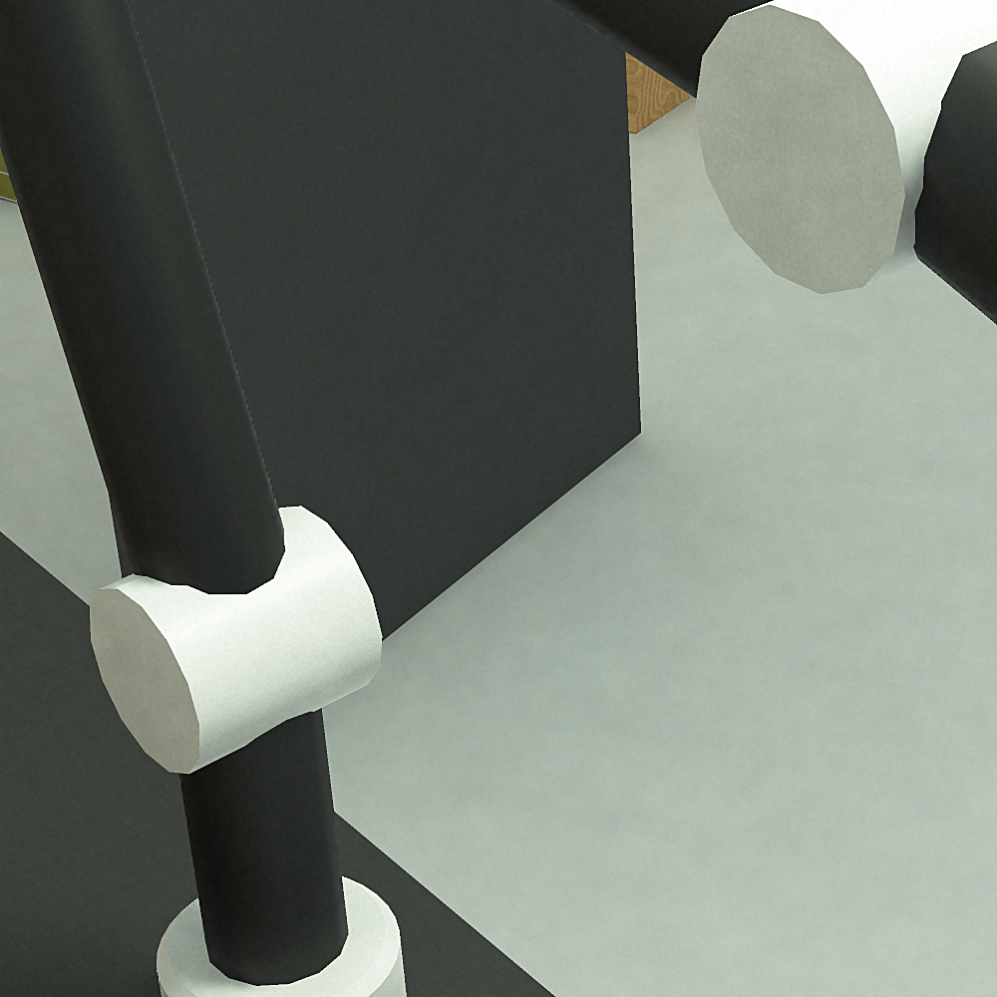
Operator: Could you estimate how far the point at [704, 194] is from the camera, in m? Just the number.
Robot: 2.80
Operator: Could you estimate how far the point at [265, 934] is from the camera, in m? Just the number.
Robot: 0.78
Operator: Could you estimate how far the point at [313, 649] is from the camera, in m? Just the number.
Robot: 0.74
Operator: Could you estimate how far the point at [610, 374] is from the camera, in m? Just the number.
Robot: 2.31
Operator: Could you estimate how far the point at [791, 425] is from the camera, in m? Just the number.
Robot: 2.38
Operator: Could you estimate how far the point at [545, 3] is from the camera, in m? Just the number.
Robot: 2.08
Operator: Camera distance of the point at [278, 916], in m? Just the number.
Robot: 0.78
